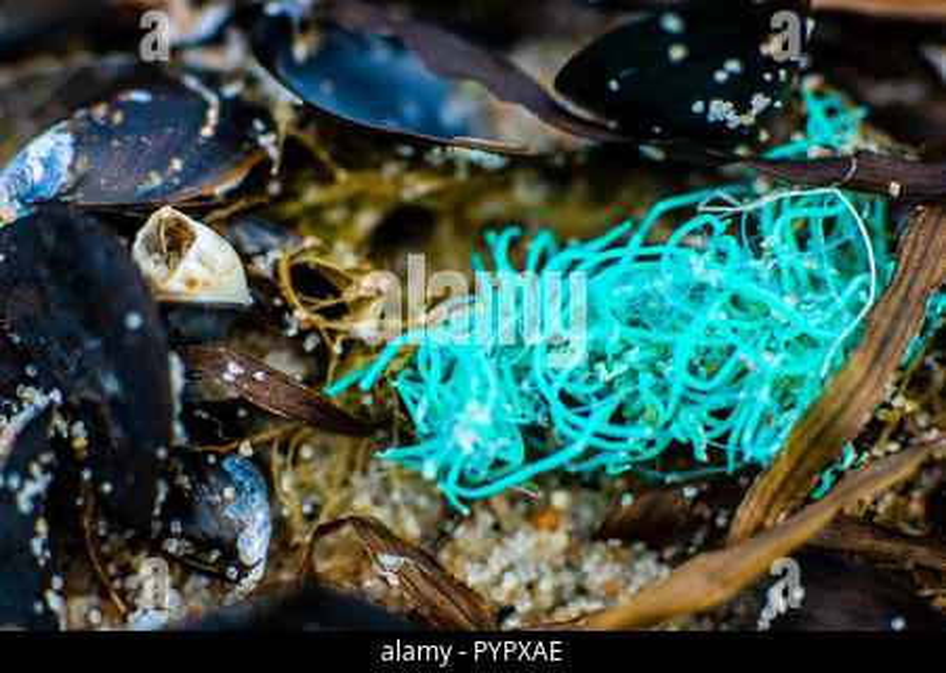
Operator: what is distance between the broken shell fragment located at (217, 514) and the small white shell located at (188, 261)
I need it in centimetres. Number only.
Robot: 3.2
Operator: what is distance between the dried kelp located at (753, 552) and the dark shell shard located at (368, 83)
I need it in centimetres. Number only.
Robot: 8.6
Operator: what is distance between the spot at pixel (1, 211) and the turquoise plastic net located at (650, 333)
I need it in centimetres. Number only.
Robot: 8.6
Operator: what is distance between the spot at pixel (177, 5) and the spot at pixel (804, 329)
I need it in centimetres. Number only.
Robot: 11.0
